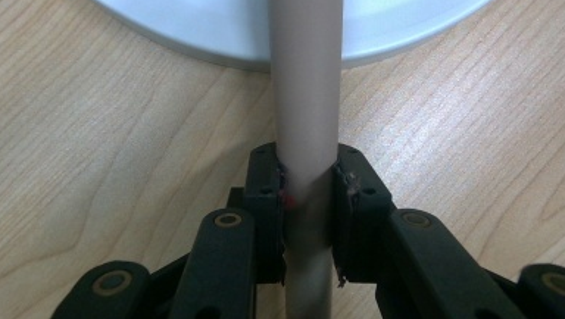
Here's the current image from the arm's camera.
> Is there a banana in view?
No, there is no banana in view.
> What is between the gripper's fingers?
A smooth grey-beige rod
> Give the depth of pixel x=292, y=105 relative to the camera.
Around 3 inches
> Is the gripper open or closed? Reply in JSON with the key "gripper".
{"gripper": "closed"}
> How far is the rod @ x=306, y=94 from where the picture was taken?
Around 3 inches
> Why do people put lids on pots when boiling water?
A lid traps heat, so the water boils faster.
